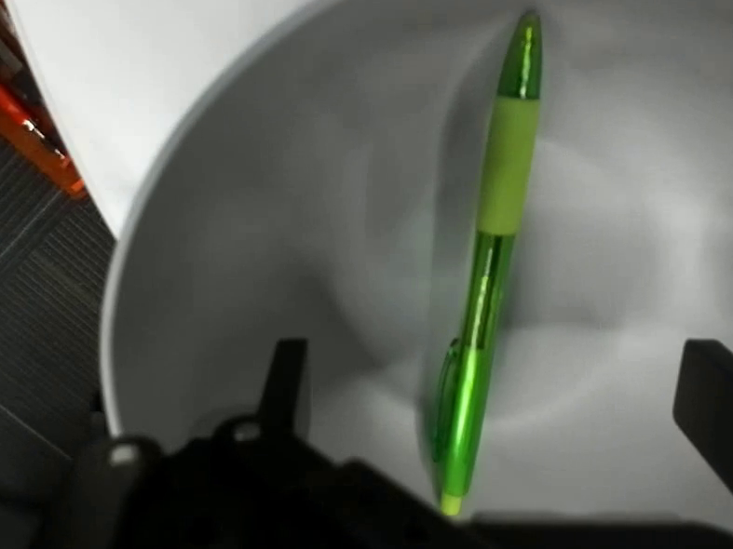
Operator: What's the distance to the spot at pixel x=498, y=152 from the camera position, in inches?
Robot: 5.9 inches
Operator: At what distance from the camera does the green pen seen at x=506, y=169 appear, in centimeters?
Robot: 14.9 centimeters
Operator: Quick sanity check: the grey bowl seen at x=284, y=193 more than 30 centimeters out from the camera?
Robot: No
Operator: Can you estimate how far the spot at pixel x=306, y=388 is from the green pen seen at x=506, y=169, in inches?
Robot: 2.5 inches
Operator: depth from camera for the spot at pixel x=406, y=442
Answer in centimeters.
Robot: 19.2 centimeters
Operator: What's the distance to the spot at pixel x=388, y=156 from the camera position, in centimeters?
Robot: 16.5 centimeters
